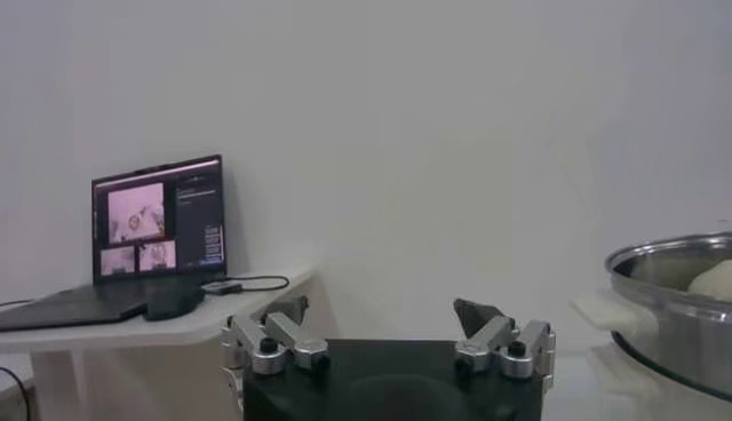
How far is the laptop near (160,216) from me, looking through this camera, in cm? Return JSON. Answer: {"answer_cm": 81.5}
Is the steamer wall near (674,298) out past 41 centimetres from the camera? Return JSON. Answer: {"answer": false}
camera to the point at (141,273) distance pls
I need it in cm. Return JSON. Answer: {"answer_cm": 81.5}
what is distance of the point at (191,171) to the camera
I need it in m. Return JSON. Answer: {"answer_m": 0.804}
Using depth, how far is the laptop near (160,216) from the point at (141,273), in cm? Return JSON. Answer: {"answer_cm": 13.2}
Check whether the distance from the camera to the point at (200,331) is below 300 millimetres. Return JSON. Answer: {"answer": false}
